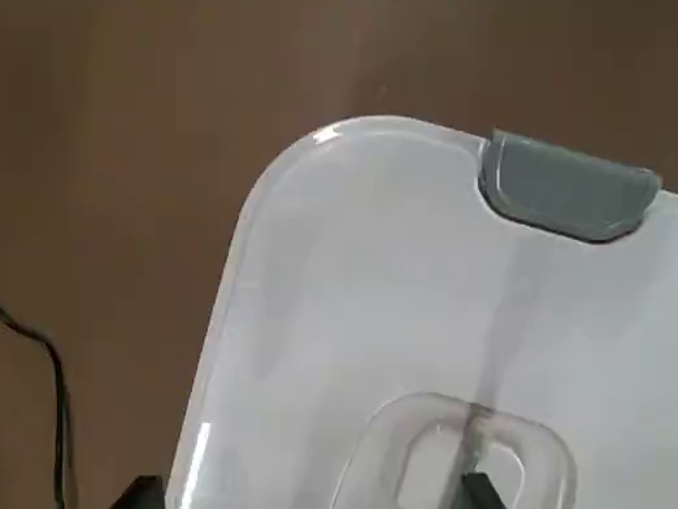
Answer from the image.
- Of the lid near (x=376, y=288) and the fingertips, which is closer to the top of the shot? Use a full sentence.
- The lid near (x=376, y=288) is closer to the top edge than the fingertips.
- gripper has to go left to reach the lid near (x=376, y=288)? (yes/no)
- No.
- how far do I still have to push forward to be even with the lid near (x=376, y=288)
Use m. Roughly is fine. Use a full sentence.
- Along the gripper's pointing direction, the lid near (x=376, y=288) lies ahead of the fingertips by 0.05 m.
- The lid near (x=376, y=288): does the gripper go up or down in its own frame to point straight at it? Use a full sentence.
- In the gripper frame, the vertical direction toward the lid near (x=376, y=288) is up.
